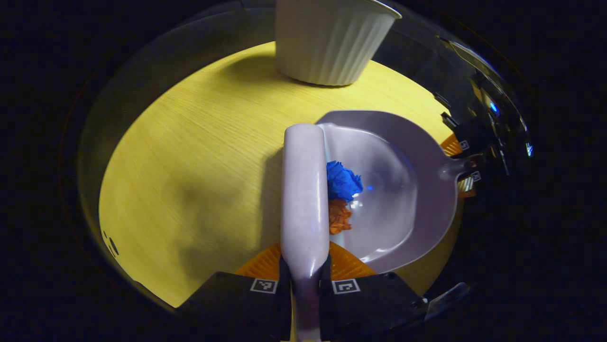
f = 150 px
The distance from the camera to the surface at (192, 226) comes out to 16.0 centimeters.
The estimated depth of the surface at (278, 94) from the camera is 23.3 centimeters.
Depth-wise, of the small lilac broom at (304, 189) and the yellow wooden table at (189, 156), the nearer is the small lilac broom.
